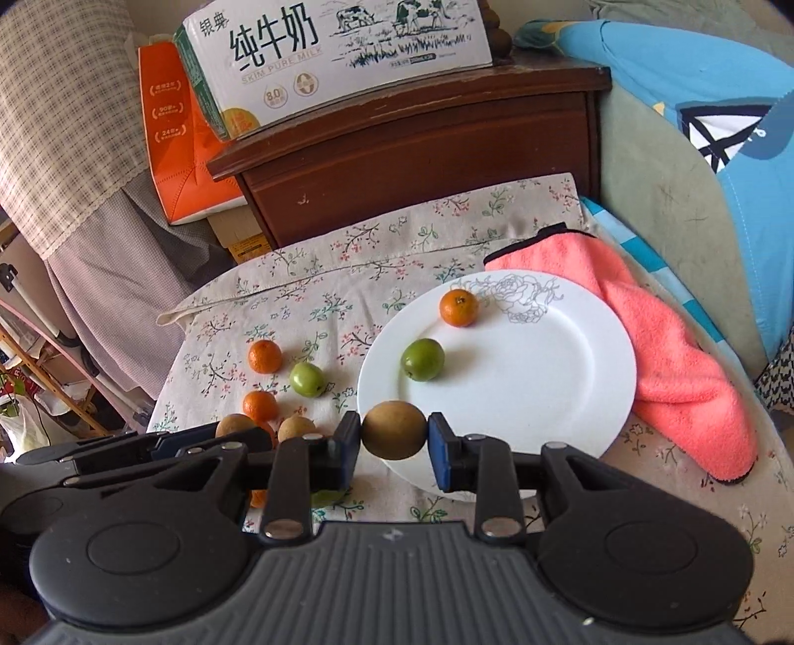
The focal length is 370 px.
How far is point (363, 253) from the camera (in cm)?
42.4
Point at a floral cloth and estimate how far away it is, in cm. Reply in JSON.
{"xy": [321, 296], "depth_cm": 40.5}
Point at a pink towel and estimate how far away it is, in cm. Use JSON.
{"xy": [688, 397], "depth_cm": 17.5}
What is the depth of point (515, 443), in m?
0.218
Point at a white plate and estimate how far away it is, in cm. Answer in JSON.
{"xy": [544, 366], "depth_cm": 25.0}
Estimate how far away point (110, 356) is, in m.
0.613
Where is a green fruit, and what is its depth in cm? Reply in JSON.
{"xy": [423, 356], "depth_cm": 26.3}
